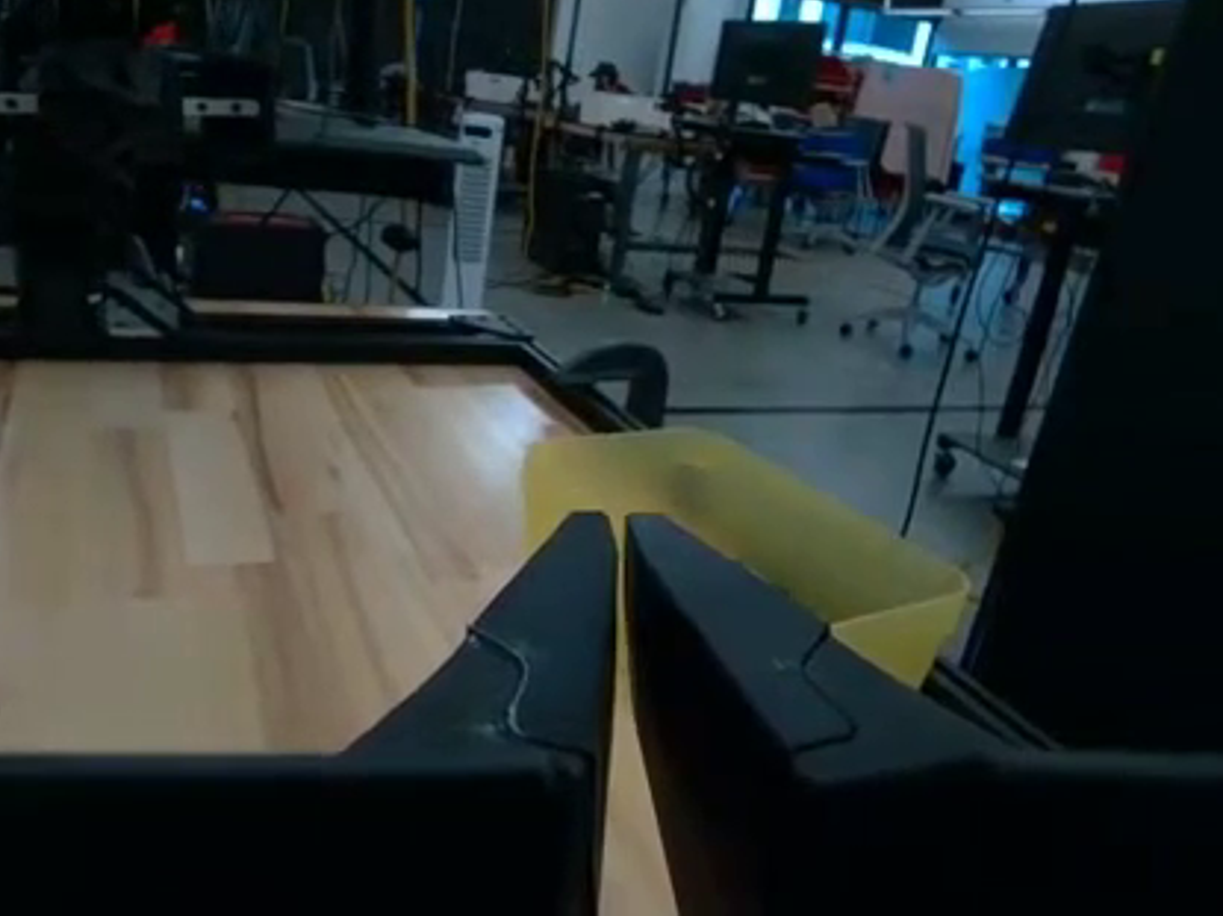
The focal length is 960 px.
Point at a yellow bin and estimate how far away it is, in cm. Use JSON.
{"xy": [847, 566], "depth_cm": 45.4}
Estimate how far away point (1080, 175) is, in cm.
291.4
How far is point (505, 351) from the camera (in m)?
0.828
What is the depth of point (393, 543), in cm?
50.0
